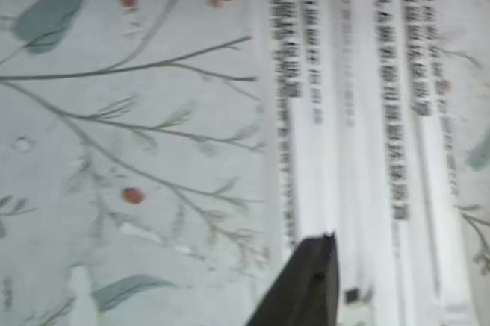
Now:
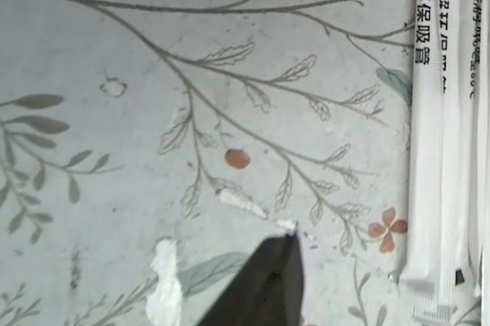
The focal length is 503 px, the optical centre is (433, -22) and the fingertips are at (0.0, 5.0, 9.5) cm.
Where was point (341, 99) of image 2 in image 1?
[224, 137]
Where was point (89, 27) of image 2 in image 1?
out of view
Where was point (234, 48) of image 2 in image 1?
[120, 102]
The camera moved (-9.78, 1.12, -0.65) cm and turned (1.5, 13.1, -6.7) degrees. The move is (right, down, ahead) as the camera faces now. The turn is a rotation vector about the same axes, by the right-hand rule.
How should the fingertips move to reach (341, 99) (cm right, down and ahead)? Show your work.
Match in image 1: (224, 137)
Lens distortion: small
With the camera's turn undone = (224, 137) rotated by (-1.5, -13.1, 6.7) degrees = (48, 139)
Disparity in x = 48 - 341 = -293 px
Pixels from centre = 48 - 433 = -385 px
Depth = (focal length * move right - pixels from centre * move ahead) / disparity = (503 * (-9.78) - (-385) * (-0.65)) / (-293) = (-4919.34 - 250.25) / (-293) = -5169.59 / (-293) = 17.6 cm
Right of the camera ~ -3.2 cm
Down from the camera ~ 4.0 cm
From the fingertips = (right, down, depth) - fingertips = (-3.2, 4.0, 17.6) - (0.0, 5.0, 9.5) = (-3.2, -1.0, 8.1) cm
Would the fingertips close on that exact spot? no
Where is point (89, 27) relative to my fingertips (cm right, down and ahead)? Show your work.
Match in image 1: out of view, so can't triangulate
Depth by eye ~ 14.7 cm
Right of the camera = (x - centre x) * depth / focal length = (89 - 433) * 14.7 / 503 = -10.1 cm
Down from the camera = (y - centre y) * depth / focal length = (27 - (-22)) * 14.7 / 503 = 1.4 cm
From the fingertips = (right, down, depth) - fingertips = (-10.1, 1.4, 14.7) - (0.0, 5.0, 9.5) = (-10.1, -3.6, 5.2) cm
Would the fingertips close on that exact spot? no
